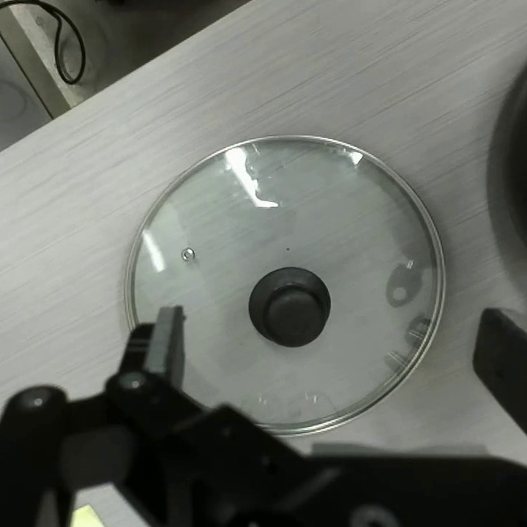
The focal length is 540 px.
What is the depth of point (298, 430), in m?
0.464
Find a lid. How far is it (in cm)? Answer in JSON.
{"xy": [289, 244], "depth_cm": 41.8}
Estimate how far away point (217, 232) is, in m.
0.415
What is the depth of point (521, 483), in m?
0.090
